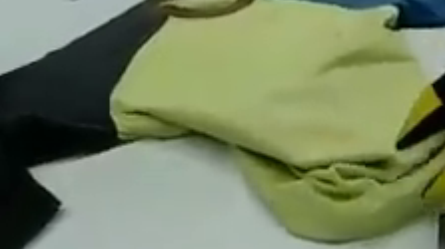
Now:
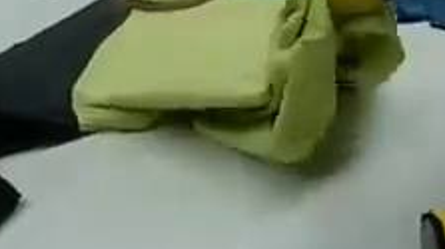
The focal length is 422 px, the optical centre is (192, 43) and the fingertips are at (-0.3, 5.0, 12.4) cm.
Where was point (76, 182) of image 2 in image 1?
[115, 189]
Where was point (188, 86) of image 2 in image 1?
[226, 94]
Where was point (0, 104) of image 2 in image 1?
[39, 112]
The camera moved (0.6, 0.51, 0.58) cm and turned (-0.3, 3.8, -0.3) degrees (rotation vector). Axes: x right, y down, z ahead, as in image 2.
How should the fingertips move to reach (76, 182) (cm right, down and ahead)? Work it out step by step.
Match in image 1: (115, 189)
Lens distortion: too large to triangulate
Depth ≈ 26.7 cm
Right of the camera ≈ -7.9 cm
Down from the camera ≈ 9.4 cm
From the fingertips = (right, down, depth) - fingertips = (-7.9, 9.4, 26.7) - (-0.3, 5.0, 12.4) = (-7.6, 4.4, 14.3) cm
Is that point where the fingertips would close? no
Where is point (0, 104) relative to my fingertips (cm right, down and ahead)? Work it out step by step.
Match in image 1: (39, 112)
Lens distortion: too large to triangulate
Depth ≈ 31.4 cm
Right of the camera ≈ -15.5 cm
Down from the camera ≈ 5.0 cm
From the fingertips = (right, down, depth) - fingertips = (-15.5, 5.0, 31.4) - (-0.3, 5.0, 12.4) = (-15.2, 0.0, 19.0) cm
Is that point where the fingertips would close? no
